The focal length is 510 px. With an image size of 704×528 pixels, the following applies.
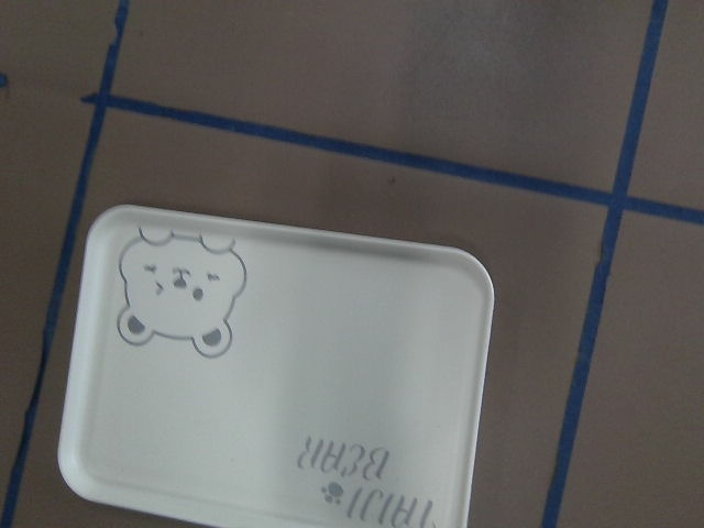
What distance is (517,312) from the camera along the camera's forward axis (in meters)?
0.37

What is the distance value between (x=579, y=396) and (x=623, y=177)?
159mm

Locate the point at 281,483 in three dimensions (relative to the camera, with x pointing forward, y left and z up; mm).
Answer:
(379, 54, -165)

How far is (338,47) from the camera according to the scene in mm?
390

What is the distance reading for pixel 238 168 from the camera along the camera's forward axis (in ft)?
1.30

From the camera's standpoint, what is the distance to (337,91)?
38.9 cm

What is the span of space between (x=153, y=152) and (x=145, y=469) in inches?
9.71

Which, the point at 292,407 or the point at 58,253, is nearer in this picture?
the point at 292,407

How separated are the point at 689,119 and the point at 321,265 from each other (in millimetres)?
283

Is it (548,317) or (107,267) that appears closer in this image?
(548,317)

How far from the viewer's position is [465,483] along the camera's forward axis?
0.36 metres

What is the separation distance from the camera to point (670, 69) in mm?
362

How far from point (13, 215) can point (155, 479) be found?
24.2 centimetres

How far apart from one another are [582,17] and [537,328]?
0.23m

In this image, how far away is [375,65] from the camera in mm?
387

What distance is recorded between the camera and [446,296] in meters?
0.37

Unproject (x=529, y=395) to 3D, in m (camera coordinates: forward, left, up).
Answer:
(0.363, -0.126, -0.095)

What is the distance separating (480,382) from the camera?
0.36 meters

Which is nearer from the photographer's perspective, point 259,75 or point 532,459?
point 532,459

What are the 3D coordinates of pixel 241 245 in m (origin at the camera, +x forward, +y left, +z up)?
(0.390, 0.086, 0.013)

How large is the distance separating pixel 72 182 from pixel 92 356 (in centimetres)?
14.1
